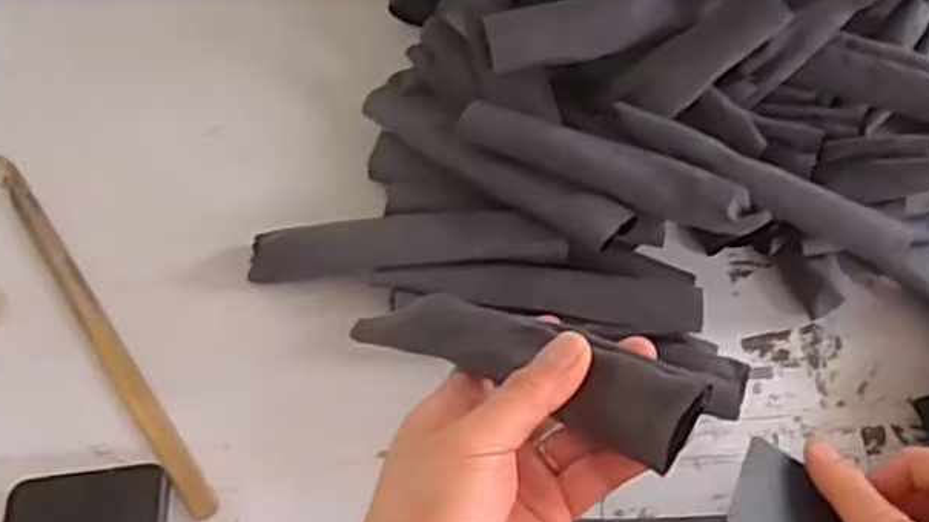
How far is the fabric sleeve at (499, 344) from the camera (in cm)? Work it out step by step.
Endpoints: (366, 318), (678, 456)
Physical size ≈ 14.1 cm
Size in pixels = √((678 − 366)² + (456 − 318)²) = 341 px
Focal length ≈ 960 px
Depth = focal length × physical size / size in pixels = 960 × 14.1 / 341 = 39.7 cm
